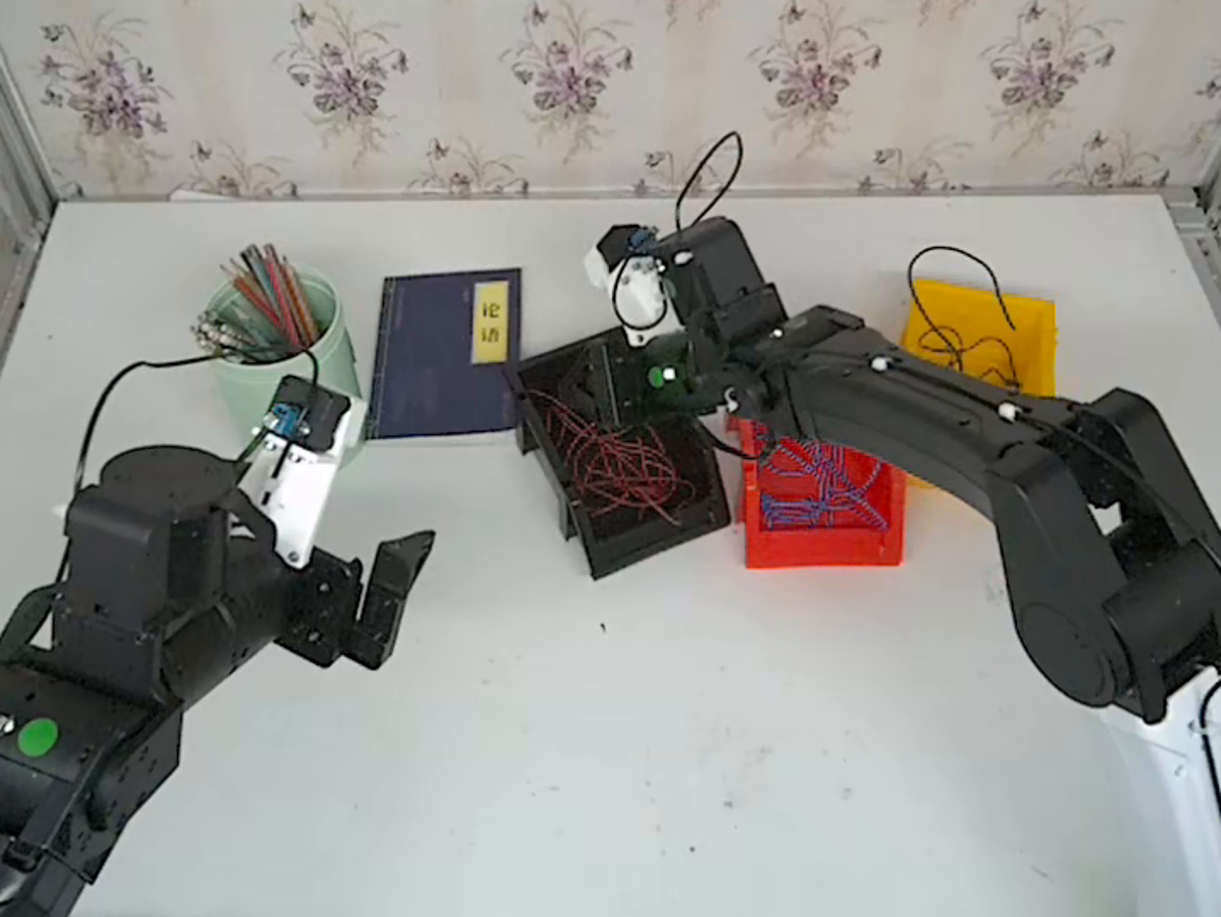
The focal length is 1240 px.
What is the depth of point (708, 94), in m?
1.190
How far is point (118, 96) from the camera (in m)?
1.189
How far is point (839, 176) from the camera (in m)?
1.265
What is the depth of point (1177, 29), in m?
1.137
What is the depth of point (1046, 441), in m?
0.598
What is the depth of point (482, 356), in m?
1.093
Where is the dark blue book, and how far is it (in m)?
(449, 349), 1.095 m
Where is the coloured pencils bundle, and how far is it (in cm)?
(264, 308), 97.7 cm
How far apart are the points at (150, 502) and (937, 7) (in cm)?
86.1
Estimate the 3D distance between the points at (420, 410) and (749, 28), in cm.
45.5
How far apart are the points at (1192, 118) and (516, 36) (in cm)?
66.5
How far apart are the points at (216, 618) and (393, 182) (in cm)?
72.2
